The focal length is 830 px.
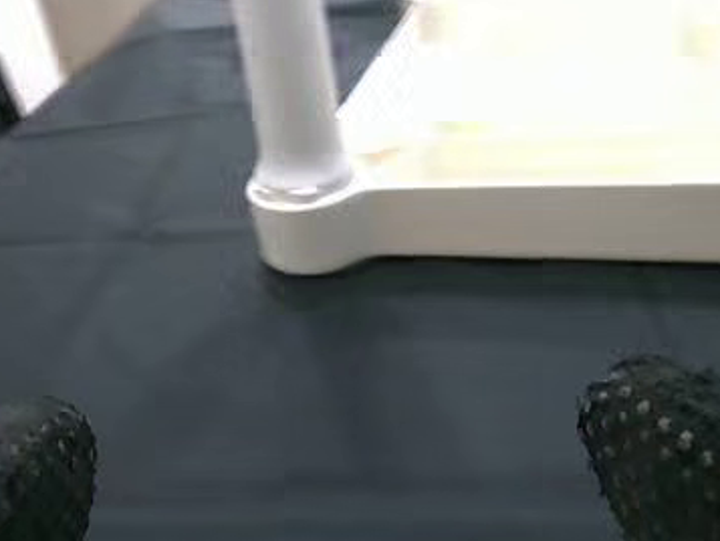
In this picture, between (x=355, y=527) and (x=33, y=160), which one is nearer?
(x=355, y=527)

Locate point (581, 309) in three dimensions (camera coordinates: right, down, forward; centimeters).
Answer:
(7.4, 1.4, 28.4)

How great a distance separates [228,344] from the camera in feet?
0.937

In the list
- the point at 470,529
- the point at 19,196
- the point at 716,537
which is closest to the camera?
the point at 716,537

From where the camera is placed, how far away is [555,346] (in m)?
0.267

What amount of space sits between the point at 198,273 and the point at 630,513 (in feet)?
0.860

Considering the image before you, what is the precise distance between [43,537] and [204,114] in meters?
0.464

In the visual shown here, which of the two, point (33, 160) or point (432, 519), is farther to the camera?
point (33, 160)

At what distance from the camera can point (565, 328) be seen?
275mm

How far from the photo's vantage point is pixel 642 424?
0.090 meters

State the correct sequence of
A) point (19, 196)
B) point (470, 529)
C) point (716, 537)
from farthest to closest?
point (19, 196)
point (470, 529)
point (716, 537)

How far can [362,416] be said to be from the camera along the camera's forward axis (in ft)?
0.802

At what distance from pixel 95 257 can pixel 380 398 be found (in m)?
0.170

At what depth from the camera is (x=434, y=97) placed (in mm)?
468

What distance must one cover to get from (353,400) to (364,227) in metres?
0.094

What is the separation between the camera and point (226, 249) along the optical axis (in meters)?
0.352

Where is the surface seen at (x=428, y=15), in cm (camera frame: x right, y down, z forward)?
(4.4, -16.7, 56.5)

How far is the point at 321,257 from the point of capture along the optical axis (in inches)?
12.75

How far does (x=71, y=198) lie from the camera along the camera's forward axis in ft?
1.392

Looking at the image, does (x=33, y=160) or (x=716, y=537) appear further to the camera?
(x=33, y=160)

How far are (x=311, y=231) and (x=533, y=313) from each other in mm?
91

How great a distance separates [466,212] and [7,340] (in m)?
0.182

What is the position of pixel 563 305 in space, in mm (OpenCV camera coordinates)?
(69, 13, 288)
